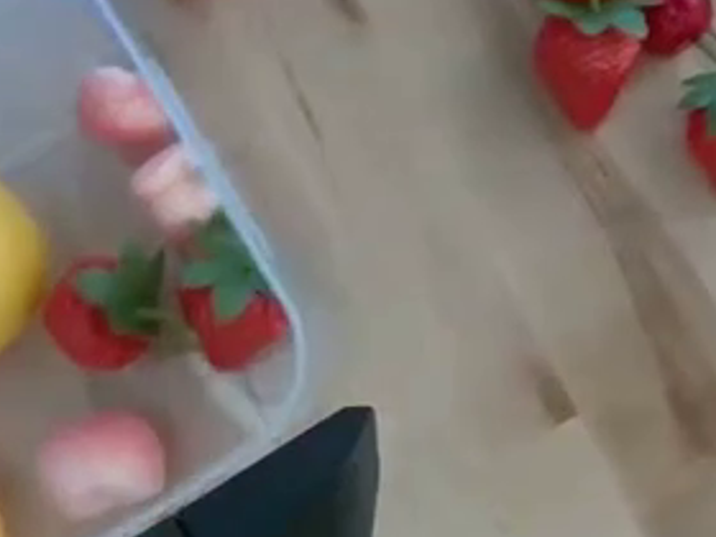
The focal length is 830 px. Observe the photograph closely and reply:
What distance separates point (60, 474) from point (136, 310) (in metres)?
0.049

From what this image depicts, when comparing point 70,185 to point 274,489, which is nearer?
point 274,489

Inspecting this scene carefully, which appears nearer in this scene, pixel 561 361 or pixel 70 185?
pixel 561 361

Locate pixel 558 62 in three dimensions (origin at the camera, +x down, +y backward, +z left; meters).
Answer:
(-0.061, -0.241, -0.059)

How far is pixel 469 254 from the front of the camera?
261 millimetres

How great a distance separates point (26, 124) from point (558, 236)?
0.572 feet

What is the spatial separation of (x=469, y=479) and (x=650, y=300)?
0.259ft

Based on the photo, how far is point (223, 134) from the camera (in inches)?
11.10

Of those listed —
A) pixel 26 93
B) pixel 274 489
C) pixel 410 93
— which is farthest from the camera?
pixel 26 93

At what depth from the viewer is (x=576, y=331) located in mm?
251

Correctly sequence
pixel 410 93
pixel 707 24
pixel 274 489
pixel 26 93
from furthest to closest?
pixel 26 93 → pixel 410 93 → pixel 707 24 → pixel 274 489

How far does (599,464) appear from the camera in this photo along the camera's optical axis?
0.244 m

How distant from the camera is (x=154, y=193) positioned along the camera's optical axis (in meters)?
0.251

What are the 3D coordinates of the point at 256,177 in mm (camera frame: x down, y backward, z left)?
(-29, -278, 30)

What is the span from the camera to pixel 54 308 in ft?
0.837

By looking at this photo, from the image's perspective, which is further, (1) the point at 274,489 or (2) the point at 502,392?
(2) the point at 502,392

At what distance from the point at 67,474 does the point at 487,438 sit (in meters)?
0.116

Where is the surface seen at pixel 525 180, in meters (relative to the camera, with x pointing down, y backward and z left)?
(-0.028, -0.261, -0.054)

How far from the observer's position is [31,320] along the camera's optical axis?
0.284m

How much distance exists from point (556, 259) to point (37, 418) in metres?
0.168

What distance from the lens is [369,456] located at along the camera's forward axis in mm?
96

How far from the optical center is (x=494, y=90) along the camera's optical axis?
0.876ft

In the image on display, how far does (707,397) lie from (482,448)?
71 mm
